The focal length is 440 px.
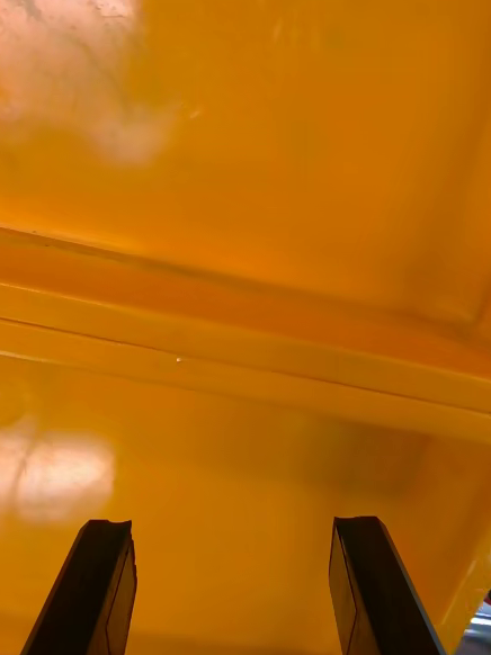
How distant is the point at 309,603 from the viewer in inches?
12.00

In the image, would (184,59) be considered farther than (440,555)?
No

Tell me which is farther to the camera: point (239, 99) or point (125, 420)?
point (125, 420)

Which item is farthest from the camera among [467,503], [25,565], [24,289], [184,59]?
[25,565]

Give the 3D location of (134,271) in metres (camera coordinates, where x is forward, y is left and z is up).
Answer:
(0.210, 0.053, 0.027)

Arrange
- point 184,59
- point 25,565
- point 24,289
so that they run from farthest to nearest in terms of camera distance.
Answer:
1. point 25,565
2. point 184,59
3. point 24,289

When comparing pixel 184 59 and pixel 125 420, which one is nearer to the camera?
pixel 184 59

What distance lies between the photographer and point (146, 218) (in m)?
0.216

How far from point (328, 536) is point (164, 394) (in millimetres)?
144

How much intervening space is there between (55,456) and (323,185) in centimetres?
21.2

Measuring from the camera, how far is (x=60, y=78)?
0.193m

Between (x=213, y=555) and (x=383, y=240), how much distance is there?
221mm

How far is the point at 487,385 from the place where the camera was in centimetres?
18.2

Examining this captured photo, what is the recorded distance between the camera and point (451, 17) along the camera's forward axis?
194mm

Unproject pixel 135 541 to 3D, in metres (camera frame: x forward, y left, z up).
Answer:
(0.279, 0.070, -0.137)

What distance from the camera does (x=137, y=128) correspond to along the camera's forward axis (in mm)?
202

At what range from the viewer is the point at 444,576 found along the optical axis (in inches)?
9.15

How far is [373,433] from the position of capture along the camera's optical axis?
262 mm

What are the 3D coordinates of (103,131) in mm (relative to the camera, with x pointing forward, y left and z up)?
(202, 66, 91)

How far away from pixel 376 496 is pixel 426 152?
20.1cm

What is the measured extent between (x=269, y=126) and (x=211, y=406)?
0.149 meters

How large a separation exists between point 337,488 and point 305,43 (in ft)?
0.793

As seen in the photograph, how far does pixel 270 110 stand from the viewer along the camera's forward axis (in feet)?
0.665
